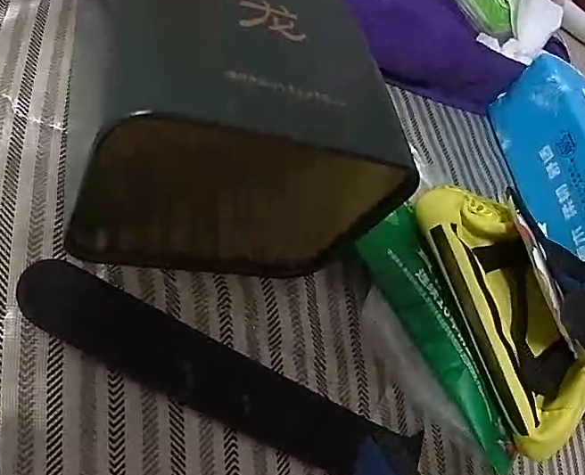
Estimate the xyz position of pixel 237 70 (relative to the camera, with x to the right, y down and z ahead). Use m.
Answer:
(-0.011, -0.036, 0.115)

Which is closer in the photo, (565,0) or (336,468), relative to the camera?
(336,468)

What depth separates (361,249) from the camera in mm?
183

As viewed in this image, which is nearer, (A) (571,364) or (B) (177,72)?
(B) (177,72)

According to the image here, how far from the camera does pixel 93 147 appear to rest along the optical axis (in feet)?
0.341

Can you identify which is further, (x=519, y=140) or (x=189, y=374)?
(x=519, y=140)

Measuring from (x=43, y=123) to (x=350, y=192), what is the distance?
99 mm

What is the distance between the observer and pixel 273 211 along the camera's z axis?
13.9 cm

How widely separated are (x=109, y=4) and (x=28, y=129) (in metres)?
0.060

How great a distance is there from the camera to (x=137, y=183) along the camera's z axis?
117mm

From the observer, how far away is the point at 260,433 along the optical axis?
14.5cm

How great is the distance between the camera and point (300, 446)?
150 millimetres

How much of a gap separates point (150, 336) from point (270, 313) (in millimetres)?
40

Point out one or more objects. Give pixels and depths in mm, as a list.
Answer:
- green packet [432,318]: 181 mm
- dark green box [231,77]: 113 mm
- yellow pouch [498,300]: 185 mm
- black strap [195,372]: 144 mm

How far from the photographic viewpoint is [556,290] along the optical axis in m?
0.182

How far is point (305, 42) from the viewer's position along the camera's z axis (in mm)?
133

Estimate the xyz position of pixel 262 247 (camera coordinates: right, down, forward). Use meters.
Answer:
(-0.008, 0.003, 0.154)

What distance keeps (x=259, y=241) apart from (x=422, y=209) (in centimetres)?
7.1
